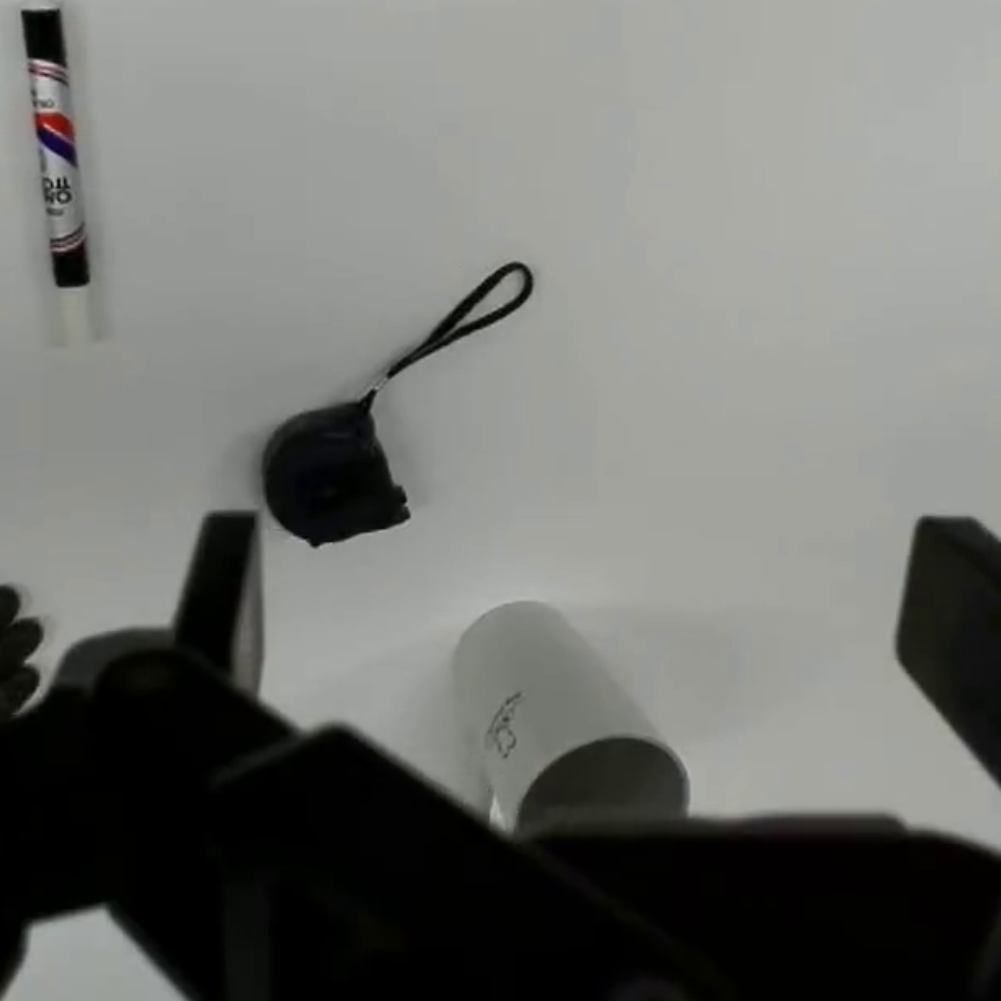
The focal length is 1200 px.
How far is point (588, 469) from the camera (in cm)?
62.3
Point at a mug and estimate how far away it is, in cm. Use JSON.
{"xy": [548, 692], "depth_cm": 56.2}
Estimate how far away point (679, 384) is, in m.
0.615
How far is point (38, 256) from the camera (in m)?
0.526
